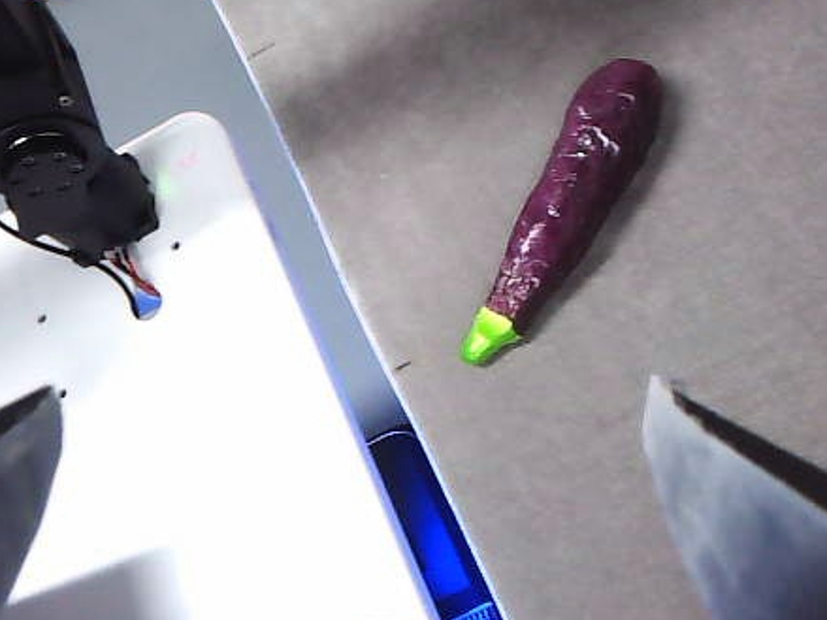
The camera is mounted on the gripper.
State whether the green cap appears left or right of the gripper. right
What's the approach-axis offset to the eggplant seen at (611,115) from the fingertips? approximately 28.4 cm
Looking at this frame, should the TCP go left to align with the eggplant? no
How much does the wrist need to advance for the fingertips to be even with the green cap? approximately 24.6 cm
